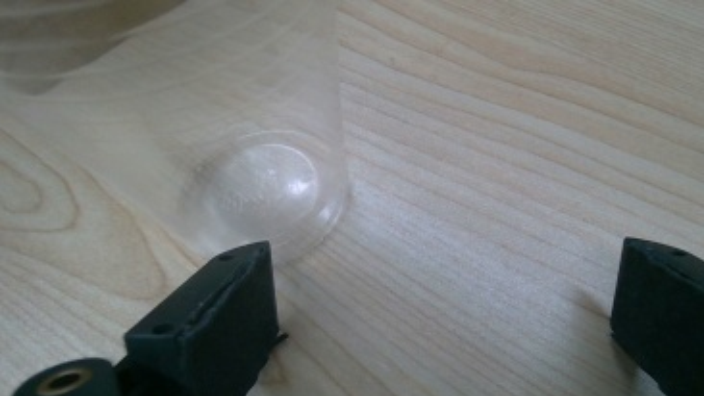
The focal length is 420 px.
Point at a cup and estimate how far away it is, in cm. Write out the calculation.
Pixel: (177, 91)
Edges: (35, 131), (339, 131)
Apparent size = 339 − 35 = 304 px
Actual size ≈ 9.7 cm
Distance from the camera = focal length × actual size / apparent size = 420 × 9.7 / 304 = 13.4 cm
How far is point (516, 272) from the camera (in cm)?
10.8
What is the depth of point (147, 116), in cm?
13.6
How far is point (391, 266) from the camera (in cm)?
10.9
